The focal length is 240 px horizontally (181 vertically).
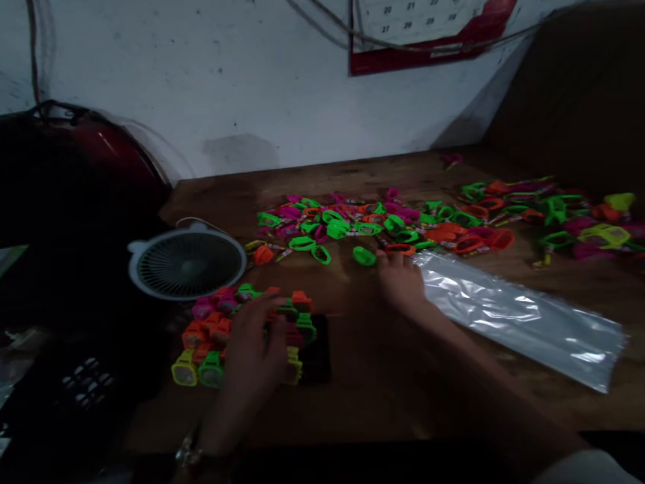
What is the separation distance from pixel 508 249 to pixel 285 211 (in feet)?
1.62

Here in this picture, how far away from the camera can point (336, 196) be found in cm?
67.3

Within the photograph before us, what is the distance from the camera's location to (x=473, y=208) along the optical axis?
595 millimetres

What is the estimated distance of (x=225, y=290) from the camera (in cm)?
35.8

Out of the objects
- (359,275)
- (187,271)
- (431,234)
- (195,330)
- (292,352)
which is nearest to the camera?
(292,352)

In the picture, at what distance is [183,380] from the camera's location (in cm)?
28.0

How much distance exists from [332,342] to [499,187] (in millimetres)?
632

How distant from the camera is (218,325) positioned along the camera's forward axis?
1.008 ft

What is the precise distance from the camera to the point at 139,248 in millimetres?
349

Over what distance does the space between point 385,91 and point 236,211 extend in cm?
63.4

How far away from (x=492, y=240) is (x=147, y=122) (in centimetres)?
100.1

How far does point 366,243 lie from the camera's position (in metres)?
0.55

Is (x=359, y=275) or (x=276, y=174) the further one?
(x=276, y=174)

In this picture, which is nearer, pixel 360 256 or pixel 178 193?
pixel 360 256

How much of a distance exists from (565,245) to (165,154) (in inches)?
44.37

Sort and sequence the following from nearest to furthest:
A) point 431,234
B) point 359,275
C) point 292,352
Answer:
point 292,352, point 359,275, point 431,234

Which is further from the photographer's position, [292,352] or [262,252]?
[262,252]

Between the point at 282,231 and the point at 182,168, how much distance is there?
581 millimetres

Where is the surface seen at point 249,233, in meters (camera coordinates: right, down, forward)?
(-0.198, -0.032, 0.624)

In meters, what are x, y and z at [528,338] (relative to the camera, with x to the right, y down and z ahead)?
(0.296, 0.186, 0.380)

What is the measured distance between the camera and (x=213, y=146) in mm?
756

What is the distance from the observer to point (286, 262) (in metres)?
0.52

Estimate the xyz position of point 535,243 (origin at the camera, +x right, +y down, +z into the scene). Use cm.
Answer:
(43.0, 0.2, 52.8)
